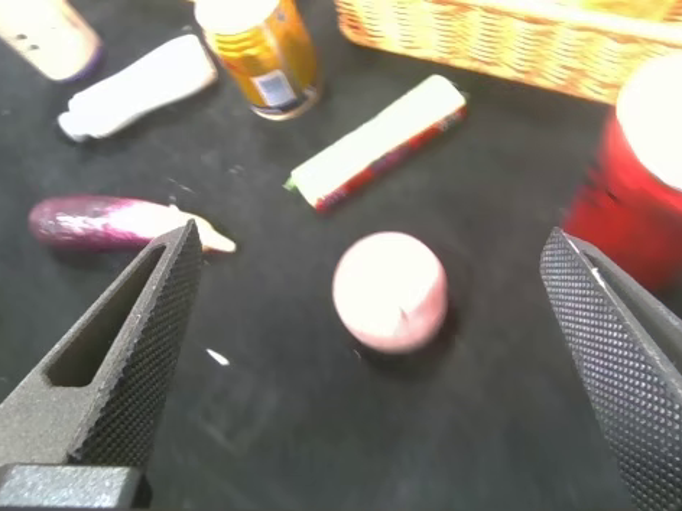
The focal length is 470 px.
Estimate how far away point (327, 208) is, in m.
0.344
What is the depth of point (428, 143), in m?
0.339
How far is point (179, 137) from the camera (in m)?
0.404
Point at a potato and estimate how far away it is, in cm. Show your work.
Position in the image: (392, 293)
Edge pixels: (390, 233), (390, 352)
Size in the image = 352 − 233 = 119 px
True size ≈ 7.1 cm
Depth = focal length × true size / size in the image = 470 × 7.1 / 119 = 28.0 cm
